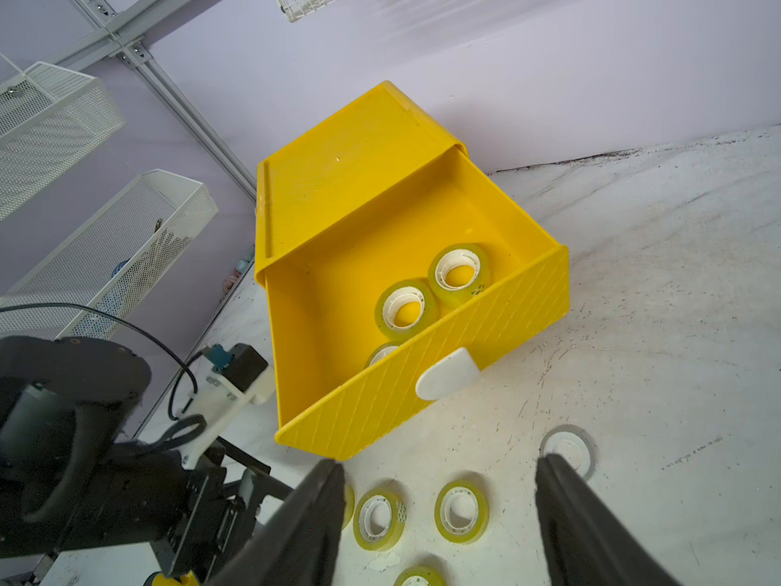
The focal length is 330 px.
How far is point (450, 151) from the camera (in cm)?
27.1
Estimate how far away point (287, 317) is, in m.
0.253
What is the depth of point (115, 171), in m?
0.584
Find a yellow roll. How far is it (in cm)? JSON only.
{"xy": [460, 528], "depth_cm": 30.0}
